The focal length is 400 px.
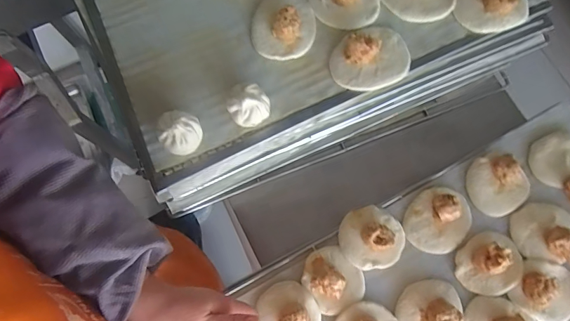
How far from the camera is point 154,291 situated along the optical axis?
37.0 cm

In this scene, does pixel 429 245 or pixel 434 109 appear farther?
pixel 434 109

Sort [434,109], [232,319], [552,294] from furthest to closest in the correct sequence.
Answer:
[434,109], [552,294], [232,319]

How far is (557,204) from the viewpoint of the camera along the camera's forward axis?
1.881 feet

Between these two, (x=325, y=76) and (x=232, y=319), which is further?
(x=325, y=76)

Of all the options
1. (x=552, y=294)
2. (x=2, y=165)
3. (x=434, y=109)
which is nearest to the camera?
(x=2, y=165)

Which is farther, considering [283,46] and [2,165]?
[283,46]

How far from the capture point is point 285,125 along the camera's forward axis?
0.525 metres

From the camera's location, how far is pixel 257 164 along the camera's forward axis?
0.564 metres

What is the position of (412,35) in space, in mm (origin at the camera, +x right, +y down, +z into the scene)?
(178, -175, 560)

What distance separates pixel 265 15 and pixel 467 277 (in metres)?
0.452

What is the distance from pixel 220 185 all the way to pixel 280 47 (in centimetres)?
20.9

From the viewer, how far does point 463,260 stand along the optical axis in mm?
549

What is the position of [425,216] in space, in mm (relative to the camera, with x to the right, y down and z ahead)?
(199, 79, 567)

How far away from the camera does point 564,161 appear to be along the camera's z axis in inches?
22.88

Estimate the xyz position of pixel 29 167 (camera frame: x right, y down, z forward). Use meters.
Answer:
(-0.212, 0.006, 0.334)

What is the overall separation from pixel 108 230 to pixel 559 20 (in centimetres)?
176.7

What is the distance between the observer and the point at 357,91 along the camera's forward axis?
1.754 ft

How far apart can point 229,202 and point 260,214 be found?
55mm

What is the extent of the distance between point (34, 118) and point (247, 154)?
0.251 m

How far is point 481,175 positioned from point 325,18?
12.46 inches

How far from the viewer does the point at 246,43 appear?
553 millimetres

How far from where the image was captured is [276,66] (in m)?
0.550
